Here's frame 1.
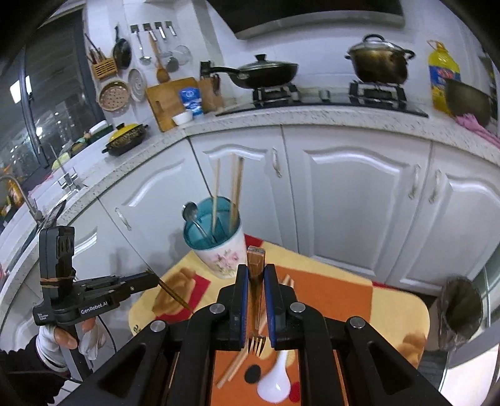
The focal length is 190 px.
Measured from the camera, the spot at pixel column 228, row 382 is 0.24 m away.
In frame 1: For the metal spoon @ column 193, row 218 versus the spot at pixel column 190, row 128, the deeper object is the spot at pixel column 190, row 128.
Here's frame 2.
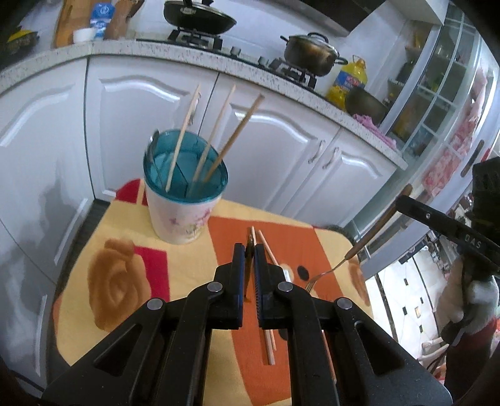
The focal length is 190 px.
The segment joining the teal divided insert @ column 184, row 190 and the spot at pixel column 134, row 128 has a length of 0.45 m.
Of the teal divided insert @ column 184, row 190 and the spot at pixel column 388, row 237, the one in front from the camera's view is the teal divided insert @ column 184, row 190.
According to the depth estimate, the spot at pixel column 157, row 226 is 0.27 m from the camera.
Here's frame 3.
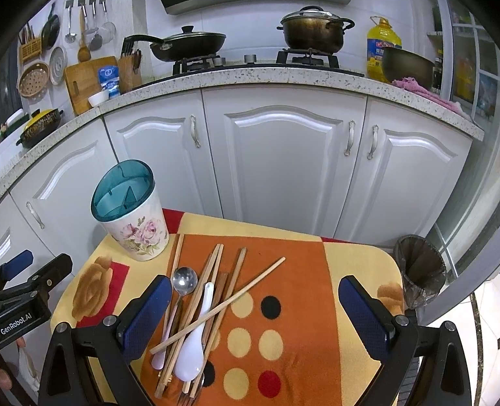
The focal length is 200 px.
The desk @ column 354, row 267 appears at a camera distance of 0.28 m.
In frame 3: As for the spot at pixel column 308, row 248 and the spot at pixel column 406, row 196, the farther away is the spot at pixel column 406, row 196.
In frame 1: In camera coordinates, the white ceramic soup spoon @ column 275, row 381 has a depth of 0.22 m.
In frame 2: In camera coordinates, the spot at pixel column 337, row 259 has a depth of 0.42 m.
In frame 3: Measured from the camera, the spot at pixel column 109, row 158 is 0.67 m away.
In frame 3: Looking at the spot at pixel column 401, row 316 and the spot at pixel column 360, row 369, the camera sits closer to the spot at pixel column 401, row 316.
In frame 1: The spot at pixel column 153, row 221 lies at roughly 0.73 m from the camera.
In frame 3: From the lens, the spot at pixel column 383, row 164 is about 0.50 m away.
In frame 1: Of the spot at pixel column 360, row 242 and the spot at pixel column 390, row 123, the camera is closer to the spot at pixel column 390, row 123.
